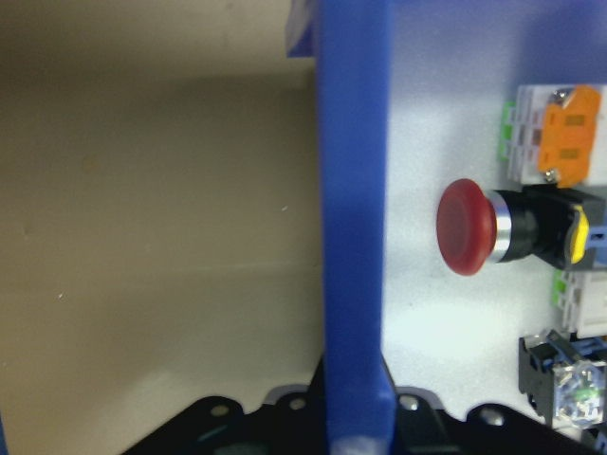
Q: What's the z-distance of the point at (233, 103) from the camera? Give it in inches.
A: 9.9
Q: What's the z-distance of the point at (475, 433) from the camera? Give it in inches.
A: 3.9
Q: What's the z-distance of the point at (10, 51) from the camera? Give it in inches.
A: 9.5
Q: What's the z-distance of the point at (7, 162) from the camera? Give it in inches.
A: 10.0
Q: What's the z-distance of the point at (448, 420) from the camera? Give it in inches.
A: 4.2
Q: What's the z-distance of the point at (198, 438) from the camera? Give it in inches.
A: 4.0
